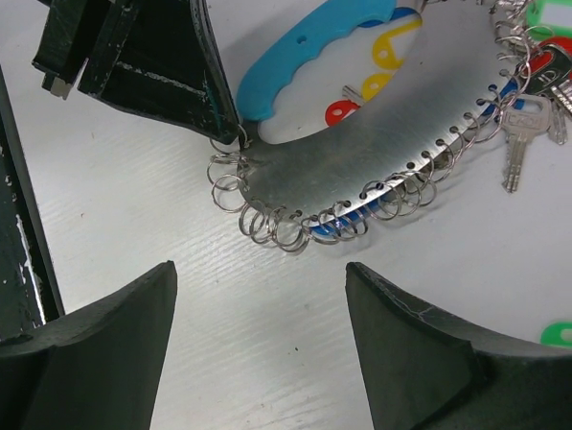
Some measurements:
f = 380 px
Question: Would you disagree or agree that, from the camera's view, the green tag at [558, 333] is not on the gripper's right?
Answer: Disagree

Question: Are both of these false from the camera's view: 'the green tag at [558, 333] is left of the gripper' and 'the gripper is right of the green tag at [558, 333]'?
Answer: Yes

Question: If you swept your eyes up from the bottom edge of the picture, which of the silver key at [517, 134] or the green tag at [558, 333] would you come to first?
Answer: The green tag

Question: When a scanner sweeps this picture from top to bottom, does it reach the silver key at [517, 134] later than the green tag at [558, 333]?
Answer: No

